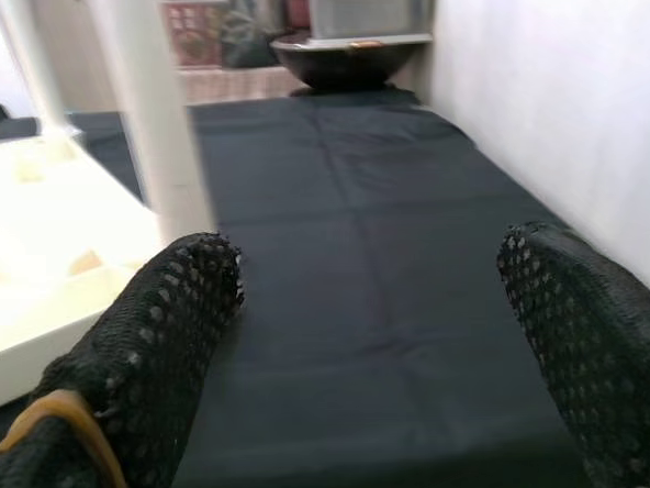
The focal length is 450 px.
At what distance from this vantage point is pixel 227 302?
0.093m

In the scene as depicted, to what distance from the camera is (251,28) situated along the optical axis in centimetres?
126.2

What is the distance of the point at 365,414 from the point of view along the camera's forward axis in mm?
242

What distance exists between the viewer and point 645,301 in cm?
6.5

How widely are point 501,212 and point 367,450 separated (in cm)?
29.7

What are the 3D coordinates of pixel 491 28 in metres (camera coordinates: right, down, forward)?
(0.237, -0.307, 0.627)

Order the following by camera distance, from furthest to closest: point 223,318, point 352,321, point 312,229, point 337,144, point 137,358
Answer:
point 337,144 > point 312,229 > point 352,321 > point 223,318 > point 137,358

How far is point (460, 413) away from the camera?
0.241 meters

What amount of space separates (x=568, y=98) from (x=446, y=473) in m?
0.388

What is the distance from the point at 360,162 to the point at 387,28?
497 millimetres

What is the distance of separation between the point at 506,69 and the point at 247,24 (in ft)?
2.966

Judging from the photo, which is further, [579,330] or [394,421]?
[394,421]

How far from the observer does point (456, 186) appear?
0.504 metres

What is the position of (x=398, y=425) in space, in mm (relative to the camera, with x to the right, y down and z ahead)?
(38, 94, 236)

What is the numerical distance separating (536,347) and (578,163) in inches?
16.49

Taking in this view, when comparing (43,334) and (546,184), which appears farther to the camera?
(546,184)

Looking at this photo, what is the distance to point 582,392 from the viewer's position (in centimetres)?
7.1

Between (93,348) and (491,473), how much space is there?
8.95 inches

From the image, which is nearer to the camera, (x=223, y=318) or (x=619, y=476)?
(x=619, y=476)

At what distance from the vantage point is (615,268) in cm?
7.3

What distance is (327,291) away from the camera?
339 millimetres

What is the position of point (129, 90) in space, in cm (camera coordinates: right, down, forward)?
(-9.8, -7.7, 22.3)

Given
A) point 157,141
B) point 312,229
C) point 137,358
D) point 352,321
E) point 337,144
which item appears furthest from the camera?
point 337,144
